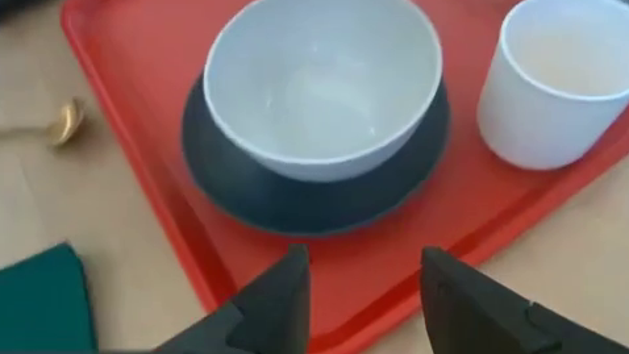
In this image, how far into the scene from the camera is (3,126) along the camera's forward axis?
1.293ft

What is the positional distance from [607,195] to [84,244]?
388mm

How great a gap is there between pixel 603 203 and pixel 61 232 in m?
0.406

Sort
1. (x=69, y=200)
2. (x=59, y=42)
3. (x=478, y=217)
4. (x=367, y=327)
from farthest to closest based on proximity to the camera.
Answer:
(x=59, y=42) → (x=69, y=200) → (x=478, y=217) → (x=367, y=327)

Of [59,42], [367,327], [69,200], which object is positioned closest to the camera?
[367,327]

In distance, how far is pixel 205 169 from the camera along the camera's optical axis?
31.1 cm

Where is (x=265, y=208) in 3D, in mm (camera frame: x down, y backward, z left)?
(22, -295, 34)

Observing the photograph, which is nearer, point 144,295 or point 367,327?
point 367,327

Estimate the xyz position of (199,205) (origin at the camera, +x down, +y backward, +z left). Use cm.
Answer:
(2.2, -32.6, 8.7)

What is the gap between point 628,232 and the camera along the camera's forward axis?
0.927ft

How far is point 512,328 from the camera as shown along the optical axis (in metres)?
0.063

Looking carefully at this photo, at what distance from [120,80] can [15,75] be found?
0.383ft

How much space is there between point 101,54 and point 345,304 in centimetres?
33.5

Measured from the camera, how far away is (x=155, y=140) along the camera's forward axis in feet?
1.194

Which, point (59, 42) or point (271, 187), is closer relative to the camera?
point (271, 187)

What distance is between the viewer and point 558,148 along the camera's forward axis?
0.270 m

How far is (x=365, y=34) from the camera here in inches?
12.45

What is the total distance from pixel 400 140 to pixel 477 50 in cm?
18.1

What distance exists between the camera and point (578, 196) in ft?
0.976

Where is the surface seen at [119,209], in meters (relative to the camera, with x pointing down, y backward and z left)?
(0.026, -0.340, 0.154)

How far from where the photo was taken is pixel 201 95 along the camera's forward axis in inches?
13.33

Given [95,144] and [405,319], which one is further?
[95,144]

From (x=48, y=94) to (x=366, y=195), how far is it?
32.5cm
